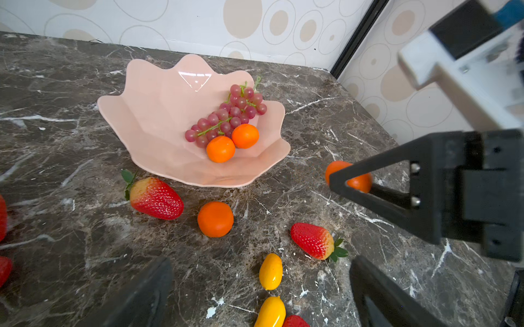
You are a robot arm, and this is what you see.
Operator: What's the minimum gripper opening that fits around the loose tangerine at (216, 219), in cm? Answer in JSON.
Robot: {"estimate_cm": 4.2}
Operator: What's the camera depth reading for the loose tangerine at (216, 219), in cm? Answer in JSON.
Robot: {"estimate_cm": 21.2}
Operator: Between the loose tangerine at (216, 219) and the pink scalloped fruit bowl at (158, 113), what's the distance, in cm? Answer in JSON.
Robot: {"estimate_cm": 18.7}
